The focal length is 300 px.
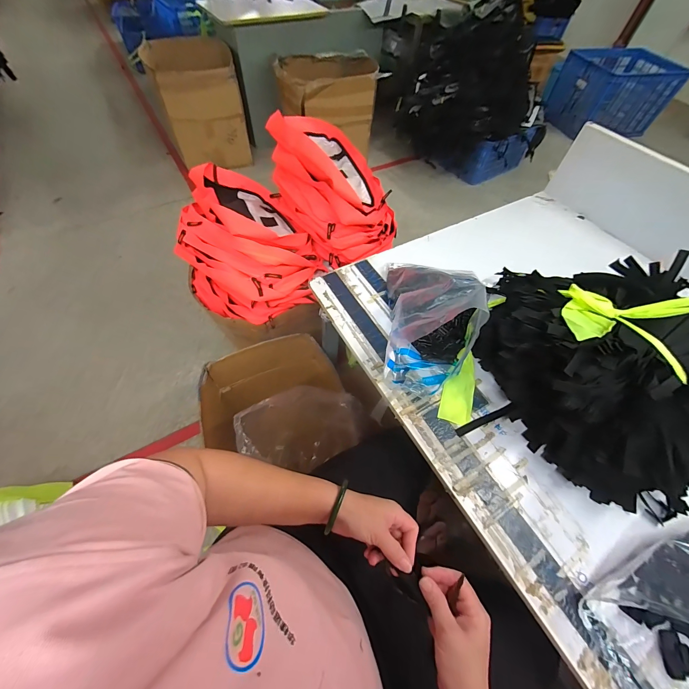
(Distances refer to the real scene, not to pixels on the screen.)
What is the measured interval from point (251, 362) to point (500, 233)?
2.901 feet

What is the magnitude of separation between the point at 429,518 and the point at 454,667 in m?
0.69

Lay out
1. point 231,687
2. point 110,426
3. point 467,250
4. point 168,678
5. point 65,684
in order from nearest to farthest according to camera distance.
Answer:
point 65,684 < point 168,678 < point 231,687 < point 467,250 < point 110,426

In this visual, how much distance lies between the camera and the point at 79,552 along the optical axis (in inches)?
5.84

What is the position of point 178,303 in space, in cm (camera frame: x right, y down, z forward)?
(-104.5, -25.6, 188.7)

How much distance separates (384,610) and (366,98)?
9.425ft

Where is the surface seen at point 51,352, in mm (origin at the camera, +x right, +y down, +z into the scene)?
(-1608, 42, 1649)

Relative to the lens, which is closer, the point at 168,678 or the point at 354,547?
the point at 168,678

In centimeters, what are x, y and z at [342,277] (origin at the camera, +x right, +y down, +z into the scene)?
(-0.6, -16.7, 75.5)

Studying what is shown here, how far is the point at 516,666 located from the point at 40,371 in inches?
89.81

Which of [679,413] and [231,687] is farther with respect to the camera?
[679,413]

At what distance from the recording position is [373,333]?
2.240 feet

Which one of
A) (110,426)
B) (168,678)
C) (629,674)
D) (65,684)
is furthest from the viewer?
(110,426)

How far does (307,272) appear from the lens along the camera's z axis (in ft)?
3.07

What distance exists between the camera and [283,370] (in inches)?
45.95

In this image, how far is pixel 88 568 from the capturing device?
14.3 cm

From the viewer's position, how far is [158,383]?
4.883ft

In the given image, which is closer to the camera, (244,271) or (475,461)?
(475,461)

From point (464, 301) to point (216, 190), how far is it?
2.854 feet

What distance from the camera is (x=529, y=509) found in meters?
0.49

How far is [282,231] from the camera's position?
3.266 feet

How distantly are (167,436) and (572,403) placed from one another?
1.42 meters

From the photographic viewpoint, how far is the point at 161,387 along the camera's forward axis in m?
1.47
